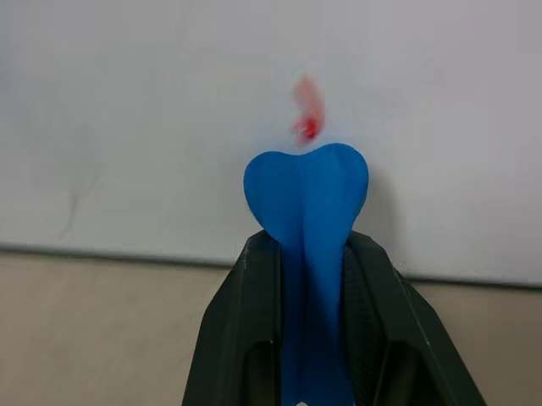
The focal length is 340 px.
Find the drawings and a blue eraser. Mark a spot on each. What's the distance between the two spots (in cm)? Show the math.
Drawings: pixel (306, 113), depth ≈ 10.3 cm
Blue eraser: pixel (306, 196), depth ≈ 8.8 cm
Gap in the image plane ≈ 2.6 cm
Depth gap = 10.3 − 8.8 = 1.5 cm
Distance = √(gap in the image plane² + depth gap²) = √(2.6² + 1.5²) = 3.0 cm
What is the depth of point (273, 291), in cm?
6.5
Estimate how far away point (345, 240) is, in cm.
8.2
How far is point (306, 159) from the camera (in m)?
0.091
